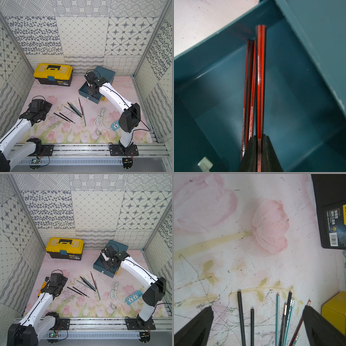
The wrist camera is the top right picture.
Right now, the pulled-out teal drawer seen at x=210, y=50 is 9 cm from the gripper tips.
